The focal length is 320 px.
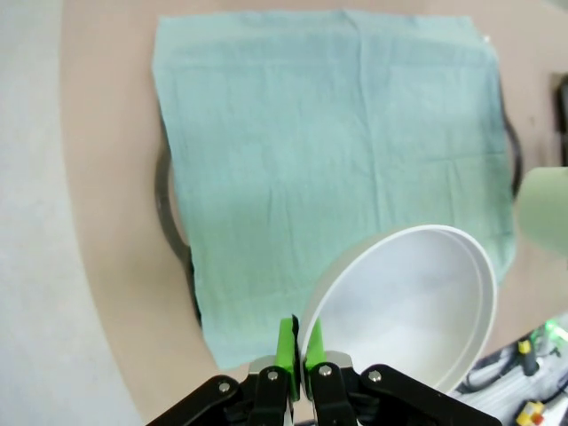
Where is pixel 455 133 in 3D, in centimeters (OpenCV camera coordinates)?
(22.0, -10.7, 35.1)

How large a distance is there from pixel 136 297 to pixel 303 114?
248 millimetres

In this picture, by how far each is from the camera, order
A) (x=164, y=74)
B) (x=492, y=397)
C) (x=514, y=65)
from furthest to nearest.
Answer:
(x=492, y=397)
(x=514, y=65)
(x=164, y=74)

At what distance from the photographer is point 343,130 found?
314mm

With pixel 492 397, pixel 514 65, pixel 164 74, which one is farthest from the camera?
pixel 492 397

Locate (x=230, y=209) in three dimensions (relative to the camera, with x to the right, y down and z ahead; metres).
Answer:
(-0.047, -0.010, 0.305)

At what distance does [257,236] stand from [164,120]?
14.2cm

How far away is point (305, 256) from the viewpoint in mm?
324

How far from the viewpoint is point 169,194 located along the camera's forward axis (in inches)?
11.51

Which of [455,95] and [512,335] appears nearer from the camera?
[455,95]

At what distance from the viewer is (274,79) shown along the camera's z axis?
0.29 metres

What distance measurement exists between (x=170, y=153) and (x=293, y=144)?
0.385 ft

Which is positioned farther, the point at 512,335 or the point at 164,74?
the point at 512,335

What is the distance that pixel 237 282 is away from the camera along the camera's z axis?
31.0 centimetres

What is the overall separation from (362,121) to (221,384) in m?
0.29

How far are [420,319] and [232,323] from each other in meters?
0.20

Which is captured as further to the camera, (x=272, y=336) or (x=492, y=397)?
(x=492, y=397)

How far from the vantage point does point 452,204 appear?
0.37 metres

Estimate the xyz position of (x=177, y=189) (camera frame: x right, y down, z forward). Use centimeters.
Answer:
(-9.5, -2.8, 29.3)

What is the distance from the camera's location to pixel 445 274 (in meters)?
0.17

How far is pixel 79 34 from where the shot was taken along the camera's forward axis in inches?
9.35

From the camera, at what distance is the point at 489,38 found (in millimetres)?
366

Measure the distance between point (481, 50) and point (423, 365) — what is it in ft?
1.46
